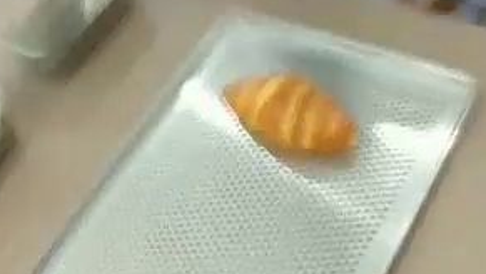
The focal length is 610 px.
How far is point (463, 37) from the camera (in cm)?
62.3
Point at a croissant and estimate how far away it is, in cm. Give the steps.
Position in the image: (281, 109)
Endpoints: (236, 113), (344, 113)
Size in pixels = 344 - 236 = 108 px
Actual size: about 10.7 cm
Depth = focal length * actual size / size in pixels = 610 * 10.7 / 108 = 60.4 cm
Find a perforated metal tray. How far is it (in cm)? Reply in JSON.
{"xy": [239, 259], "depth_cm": 53.4}
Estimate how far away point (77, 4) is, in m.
0.790
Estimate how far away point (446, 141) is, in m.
0.548
